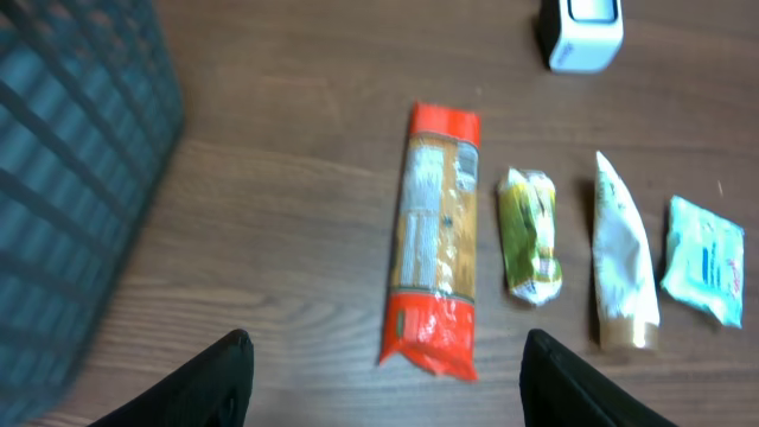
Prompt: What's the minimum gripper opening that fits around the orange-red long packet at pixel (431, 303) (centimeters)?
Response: approximately 7.9 cm

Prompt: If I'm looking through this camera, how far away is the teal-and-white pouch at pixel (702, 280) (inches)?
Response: approximately 15.7 in

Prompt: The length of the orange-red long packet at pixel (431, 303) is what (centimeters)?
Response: approximately 28.8 cm

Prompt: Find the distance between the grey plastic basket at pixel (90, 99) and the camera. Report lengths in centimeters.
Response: approximately 25.7 cm

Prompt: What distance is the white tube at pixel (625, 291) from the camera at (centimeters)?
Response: approximately 37.0 cm

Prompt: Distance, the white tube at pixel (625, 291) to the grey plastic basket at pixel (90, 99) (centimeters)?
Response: approximately 47.2 cm

